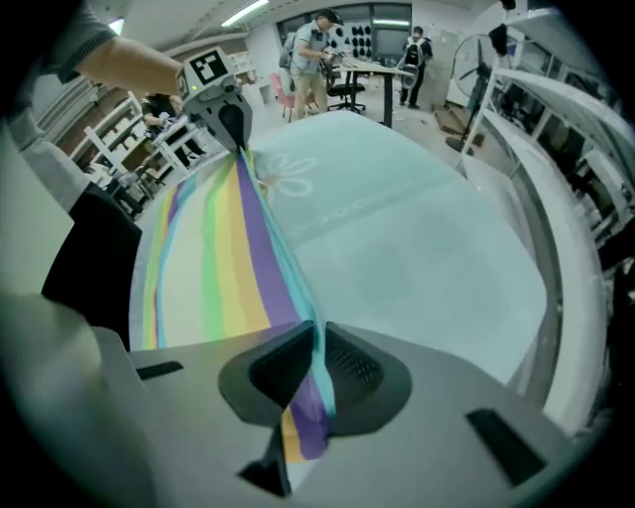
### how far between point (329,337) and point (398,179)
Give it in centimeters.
Approx. 21.5cm.

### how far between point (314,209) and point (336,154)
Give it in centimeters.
Approx. 13.2cm.

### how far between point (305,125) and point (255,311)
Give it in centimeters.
Approx. 41.9cm.

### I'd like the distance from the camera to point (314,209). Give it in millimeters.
Approx. 183mm.

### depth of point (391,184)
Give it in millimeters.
Approx. 185mm.

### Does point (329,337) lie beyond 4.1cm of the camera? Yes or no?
Yes.

